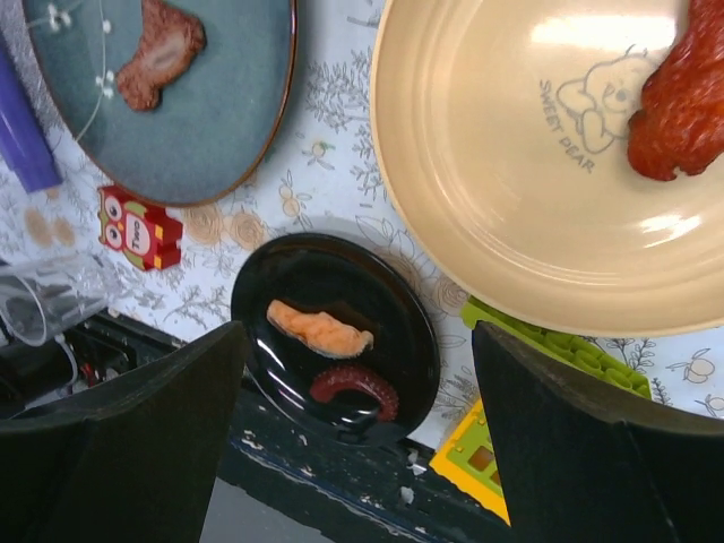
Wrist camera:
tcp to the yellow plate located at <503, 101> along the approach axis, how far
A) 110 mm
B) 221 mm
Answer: A
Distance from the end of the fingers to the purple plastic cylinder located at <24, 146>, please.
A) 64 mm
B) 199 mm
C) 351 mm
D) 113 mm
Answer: C
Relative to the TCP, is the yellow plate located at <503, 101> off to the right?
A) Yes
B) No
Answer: A
